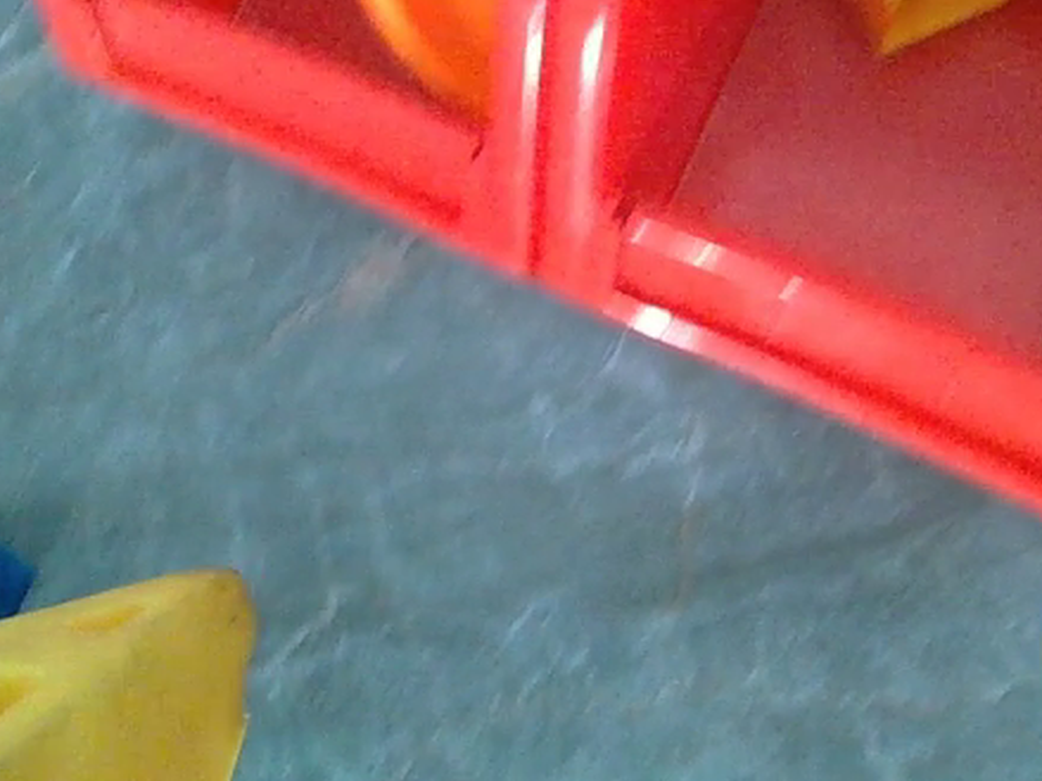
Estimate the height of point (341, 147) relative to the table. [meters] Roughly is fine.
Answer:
0.04 m
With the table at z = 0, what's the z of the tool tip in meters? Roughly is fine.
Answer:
0.11 m
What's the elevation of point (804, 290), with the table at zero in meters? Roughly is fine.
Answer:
0.05 m
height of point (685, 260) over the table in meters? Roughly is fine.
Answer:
0.04 m
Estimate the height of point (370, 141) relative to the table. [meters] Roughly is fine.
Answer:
0.04 m
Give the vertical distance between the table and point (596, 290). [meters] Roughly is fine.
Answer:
0.04 m
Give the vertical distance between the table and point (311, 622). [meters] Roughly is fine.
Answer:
0.00 m
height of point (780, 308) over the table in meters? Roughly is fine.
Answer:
0.04 m
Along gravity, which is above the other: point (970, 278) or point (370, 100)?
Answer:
point (370, 100)
